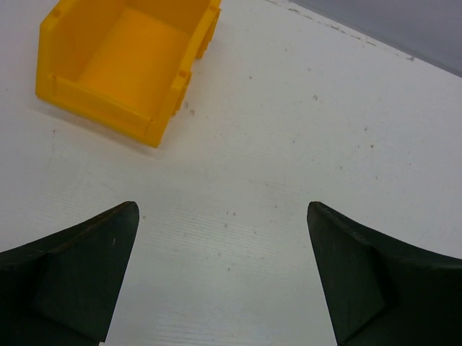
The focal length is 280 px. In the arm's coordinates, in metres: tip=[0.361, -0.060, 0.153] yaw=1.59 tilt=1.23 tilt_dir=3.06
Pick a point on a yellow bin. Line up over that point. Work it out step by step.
Yellow bin: at (116, 58)
Where the gripper would land: (182, 251)
Error right in the image ≈ -0.092 m
Error up in the image ≈ 0.210 m
Image right, in the arm's axes = (cos(yaw), sin(yaw)) = (cos(1.59), sin(1.59)) = (-0.019, 1.000)
Image up, in the arm's axes = (-sin(yaw), cos(yaw)) = (-1.000, -0.019)
Move = error right × image right + error up × image up = -0.092 × (-0.019, 1.000) + 0.210 × (-1.000, -0.019) = (-0.208, -0.096) m
Goal = tip + move = (0.361, -0.060) + (-0.208, -0.096) = (0.153, -0.156) m
Distance to move = √((-0.208)² + (-0.096)²) = 0.229 m
Already lined up (within 0.02 m)? 0.229 ≥ 0.02, so no
